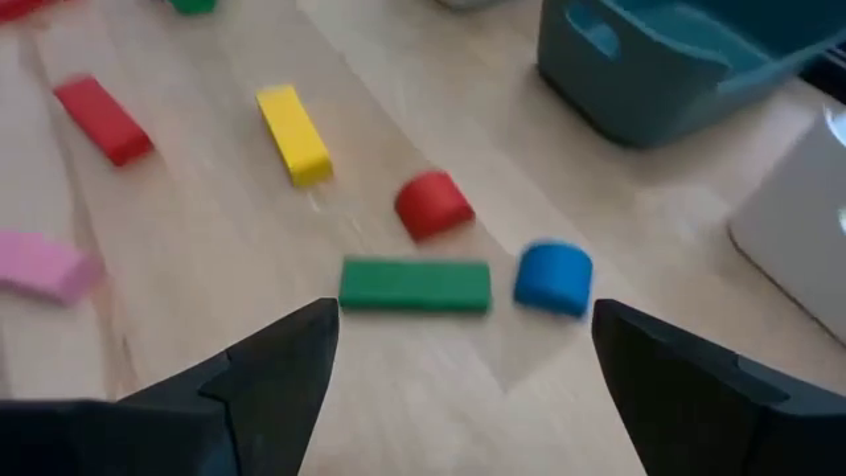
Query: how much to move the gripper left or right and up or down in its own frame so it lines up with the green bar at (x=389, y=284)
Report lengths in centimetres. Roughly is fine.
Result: 3 centimeters left, 4 centimeters down
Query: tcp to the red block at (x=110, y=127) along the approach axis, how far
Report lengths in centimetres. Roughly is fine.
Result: 16 centimeters
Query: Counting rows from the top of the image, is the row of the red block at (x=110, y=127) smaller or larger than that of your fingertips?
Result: smaller
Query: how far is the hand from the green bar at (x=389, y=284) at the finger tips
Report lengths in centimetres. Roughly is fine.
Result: 10 centimeters
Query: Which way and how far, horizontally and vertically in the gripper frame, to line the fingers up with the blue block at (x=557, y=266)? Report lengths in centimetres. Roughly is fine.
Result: 5 centimeters right, 3 centimeters down
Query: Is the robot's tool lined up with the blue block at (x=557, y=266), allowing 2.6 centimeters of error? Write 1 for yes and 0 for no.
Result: 0
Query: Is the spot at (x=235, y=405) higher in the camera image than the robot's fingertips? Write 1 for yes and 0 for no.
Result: 0
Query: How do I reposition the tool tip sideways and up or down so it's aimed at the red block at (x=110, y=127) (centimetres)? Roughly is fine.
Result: 20 centimeters left, 3 centimeters up
